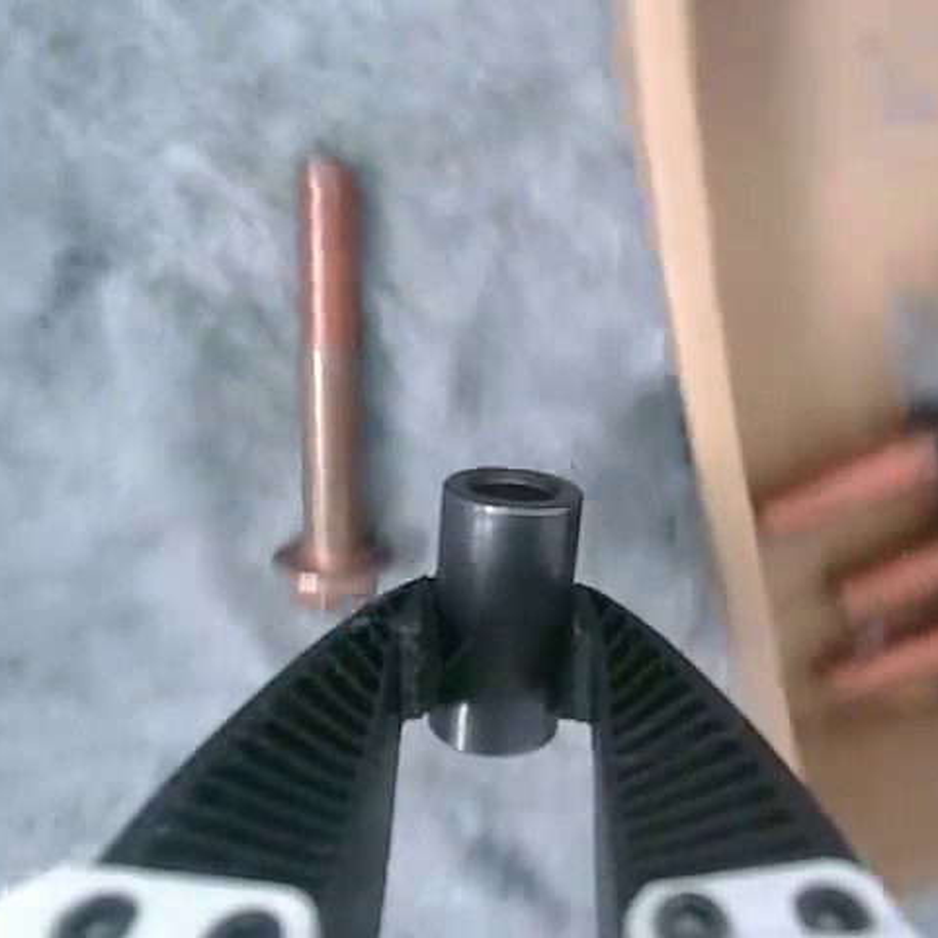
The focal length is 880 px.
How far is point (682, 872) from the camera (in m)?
0.08
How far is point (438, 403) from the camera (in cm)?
15.1
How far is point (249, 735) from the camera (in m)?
0.09
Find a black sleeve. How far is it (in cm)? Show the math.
Pixel: (511, 538)
Endpoints: (508, 469), (508, 755)
Size in the image = 755 - 469 = 286 px
Physical size ≈ 3.8 cm
Depth = focal length * physical size / size in the image = 880 * 3.8 / 286 = 11.7 cm
